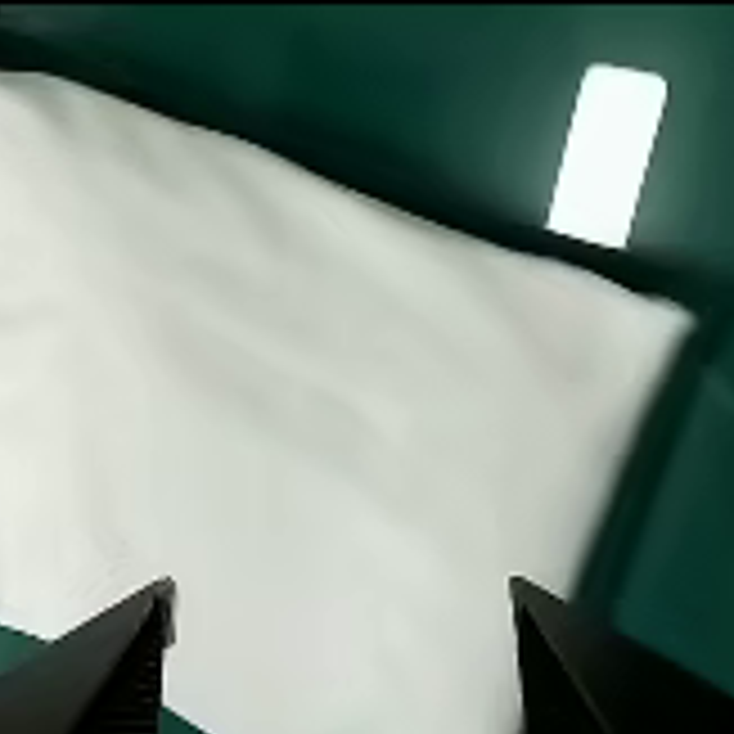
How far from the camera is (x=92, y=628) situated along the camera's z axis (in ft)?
0.461

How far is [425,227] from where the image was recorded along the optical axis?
0.269 m

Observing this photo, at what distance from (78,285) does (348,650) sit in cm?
13.5

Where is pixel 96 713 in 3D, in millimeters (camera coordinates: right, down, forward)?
(-34, 44, 125)

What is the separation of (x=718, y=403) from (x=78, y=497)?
0.194m

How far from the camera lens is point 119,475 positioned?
1.038 ft

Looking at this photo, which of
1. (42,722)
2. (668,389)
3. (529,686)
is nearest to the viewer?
(42,722)

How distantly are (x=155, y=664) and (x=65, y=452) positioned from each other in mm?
190

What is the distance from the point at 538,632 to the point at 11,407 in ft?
0.764

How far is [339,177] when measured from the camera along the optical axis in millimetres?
288

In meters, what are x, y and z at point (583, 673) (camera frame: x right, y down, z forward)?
(0.027, 0.038, 0.127)

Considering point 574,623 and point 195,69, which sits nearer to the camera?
point 574,623

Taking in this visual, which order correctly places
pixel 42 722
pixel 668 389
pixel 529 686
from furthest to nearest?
pixel 668 389
pixel 529 686
pixel 42 722

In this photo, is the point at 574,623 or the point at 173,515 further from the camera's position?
the point at 173,515

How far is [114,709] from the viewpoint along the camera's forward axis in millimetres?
131

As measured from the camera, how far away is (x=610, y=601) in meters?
0.277

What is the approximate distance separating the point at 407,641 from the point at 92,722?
0.593 feet

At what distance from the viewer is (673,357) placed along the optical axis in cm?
25.0

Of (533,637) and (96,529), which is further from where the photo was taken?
(96,529)

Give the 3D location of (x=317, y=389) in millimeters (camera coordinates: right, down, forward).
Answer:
(-14, 6, 281)

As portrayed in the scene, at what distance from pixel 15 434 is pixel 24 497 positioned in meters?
0.022

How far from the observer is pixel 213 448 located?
0.977ft

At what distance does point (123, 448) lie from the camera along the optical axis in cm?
31.3
